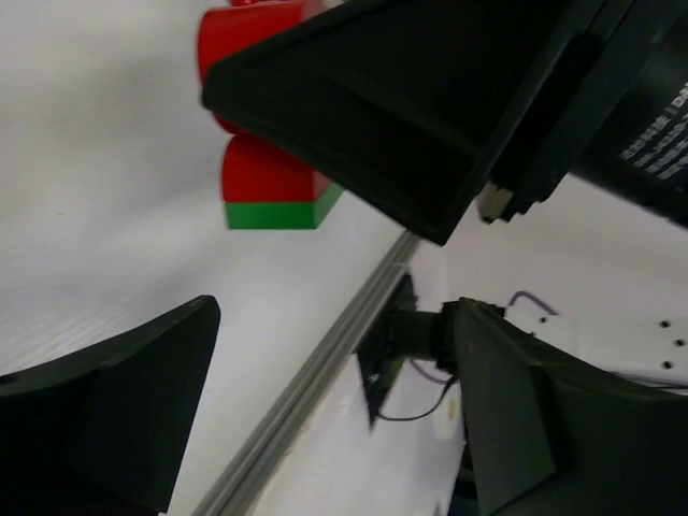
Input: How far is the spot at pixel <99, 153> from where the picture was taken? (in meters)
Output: 0.210 m
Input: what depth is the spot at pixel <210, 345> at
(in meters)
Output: 0.143 m
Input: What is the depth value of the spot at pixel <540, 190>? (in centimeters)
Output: 11.5 cm
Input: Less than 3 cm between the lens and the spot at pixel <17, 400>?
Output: Nope
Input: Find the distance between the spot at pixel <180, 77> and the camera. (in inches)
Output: 10.0 in
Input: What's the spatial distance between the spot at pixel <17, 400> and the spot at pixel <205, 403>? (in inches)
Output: 9.1 in
